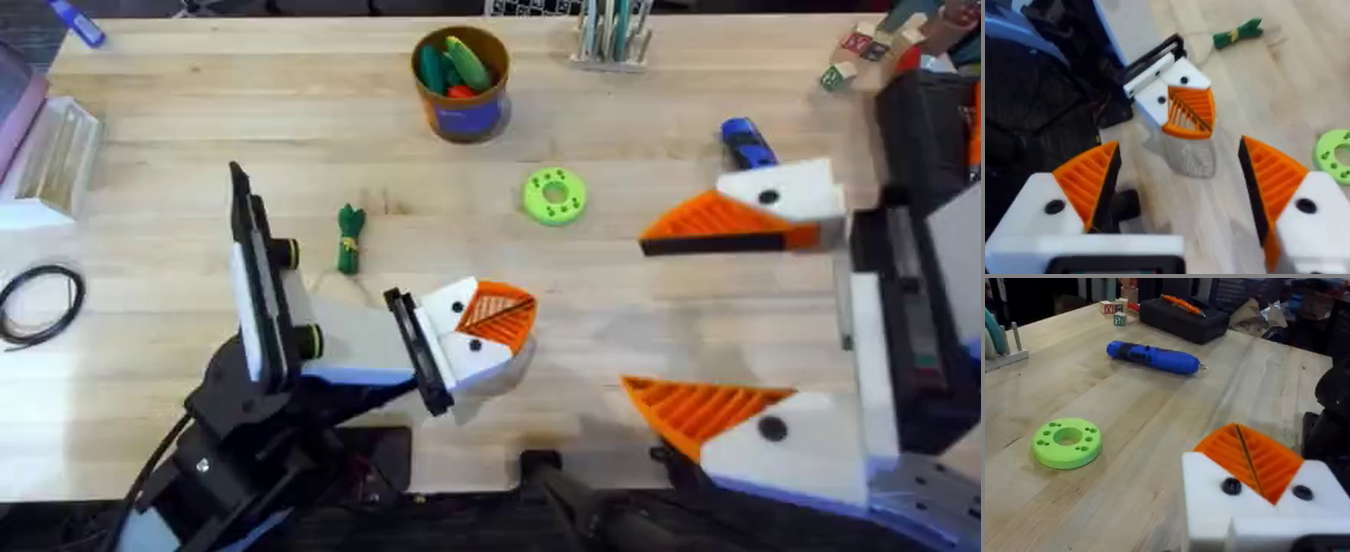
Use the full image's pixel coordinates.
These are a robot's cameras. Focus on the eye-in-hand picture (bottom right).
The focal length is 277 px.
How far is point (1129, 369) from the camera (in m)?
0.60
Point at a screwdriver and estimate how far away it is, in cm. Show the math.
Location: (1153, 356)
Edge pixels: (1154, 369), (1157, 347)
Span in the image = √((1157 − 1154)² + (369 − 347)²) = 22 px
Real span ≈ 4.5 cm
Depth = focal length × real span ÷ span in the image = 277 × 4.5 ÷ 22 = 56.7 cm
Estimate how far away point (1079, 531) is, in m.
0.29
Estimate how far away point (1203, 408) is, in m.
0.52
